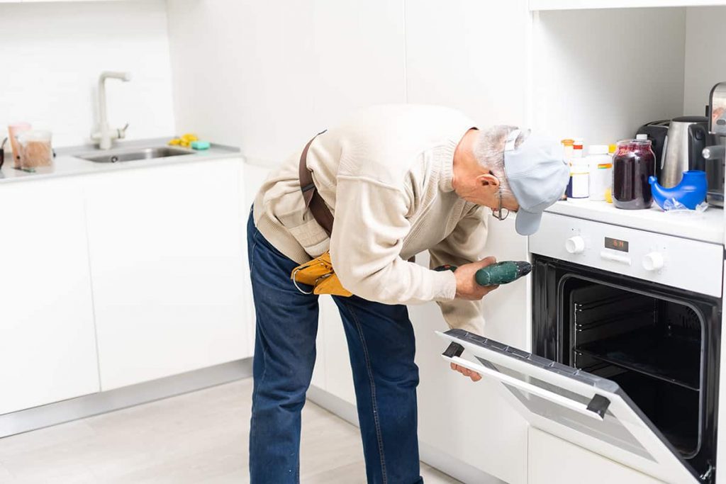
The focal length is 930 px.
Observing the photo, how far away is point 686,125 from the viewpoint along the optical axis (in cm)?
216

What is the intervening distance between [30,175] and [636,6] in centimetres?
205

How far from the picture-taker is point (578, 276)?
7.24ft

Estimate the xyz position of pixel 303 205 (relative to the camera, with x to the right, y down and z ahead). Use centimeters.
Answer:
(-15, -9, 225)

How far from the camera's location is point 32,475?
293 centimetres

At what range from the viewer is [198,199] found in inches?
135

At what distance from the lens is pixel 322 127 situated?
3027mm

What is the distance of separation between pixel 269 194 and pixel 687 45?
47.7 inches

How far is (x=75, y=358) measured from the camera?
10.7ft

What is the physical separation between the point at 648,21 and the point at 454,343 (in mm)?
1026

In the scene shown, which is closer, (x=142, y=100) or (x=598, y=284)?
(x=598, y=284)

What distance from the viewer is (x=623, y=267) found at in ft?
6.76

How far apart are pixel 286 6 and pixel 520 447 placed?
1.63m

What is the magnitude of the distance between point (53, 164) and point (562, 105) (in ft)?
6.34

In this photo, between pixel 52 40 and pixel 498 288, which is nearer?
pixel 498 288

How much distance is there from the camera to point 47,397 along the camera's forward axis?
3229 millimetres

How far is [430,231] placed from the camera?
2234mm

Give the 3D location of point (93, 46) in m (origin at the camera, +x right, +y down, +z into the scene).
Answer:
(-1.09, -0.79, 3.73)

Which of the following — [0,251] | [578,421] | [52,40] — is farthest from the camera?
[52,40]

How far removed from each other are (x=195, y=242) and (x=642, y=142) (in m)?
1.84

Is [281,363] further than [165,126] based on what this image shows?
No

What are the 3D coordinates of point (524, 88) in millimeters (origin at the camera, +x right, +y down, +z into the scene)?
(392, -374, 2252)

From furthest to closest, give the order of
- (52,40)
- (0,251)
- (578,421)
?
(52,40) → (0,251) → (578,421)
